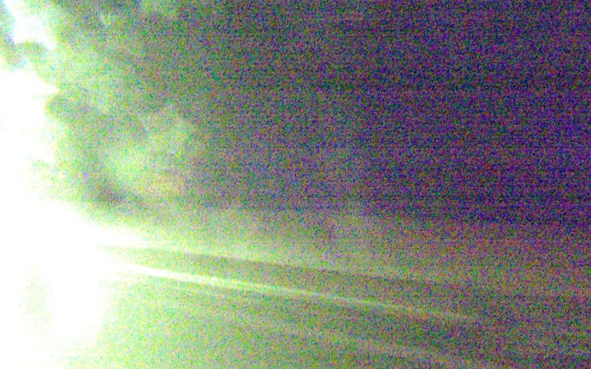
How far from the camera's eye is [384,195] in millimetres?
9459

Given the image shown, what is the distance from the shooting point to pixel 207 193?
12410mm

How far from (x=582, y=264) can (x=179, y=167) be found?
8.56 meters

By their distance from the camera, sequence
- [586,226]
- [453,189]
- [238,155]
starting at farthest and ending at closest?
[238,155] > [453,189] > [586,226]

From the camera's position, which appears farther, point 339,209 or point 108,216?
point 108,216

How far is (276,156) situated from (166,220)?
2240mm

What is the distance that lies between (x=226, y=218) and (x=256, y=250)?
2.44 feet

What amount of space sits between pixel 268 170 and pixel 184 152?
2.35 metres

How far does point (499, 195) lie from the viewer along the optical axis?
842 cm

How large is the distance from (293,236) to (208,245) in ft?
5.16

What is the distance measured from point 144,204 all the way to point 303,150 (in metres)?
2.47

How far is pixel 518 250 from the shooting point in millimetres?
6609

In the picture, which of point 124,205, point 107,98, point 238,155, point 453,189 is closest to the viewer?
point 107,98

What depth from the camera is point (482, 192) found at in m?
8.51

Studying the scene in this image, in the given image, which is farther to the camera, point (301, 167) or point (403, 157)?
point (301, 167)

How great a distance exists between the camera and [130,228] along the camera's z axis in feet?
37.2

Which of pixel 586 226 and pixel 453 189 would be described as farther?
pixel 453 189

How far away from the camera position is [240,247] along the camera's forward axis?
31.1ft

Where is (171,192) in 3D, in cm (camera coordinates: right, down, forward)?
(-200, 11, 1281)

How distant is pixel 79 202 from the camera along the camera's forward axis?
1294 cm

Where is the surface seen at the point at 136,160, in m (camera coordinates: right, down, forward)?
(-3.06, -0.47, 15.22)

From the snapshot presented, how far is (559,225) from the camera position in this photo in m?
6.30

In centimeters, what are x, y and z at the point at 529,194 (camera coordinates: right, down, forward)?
(250, 11, 786)
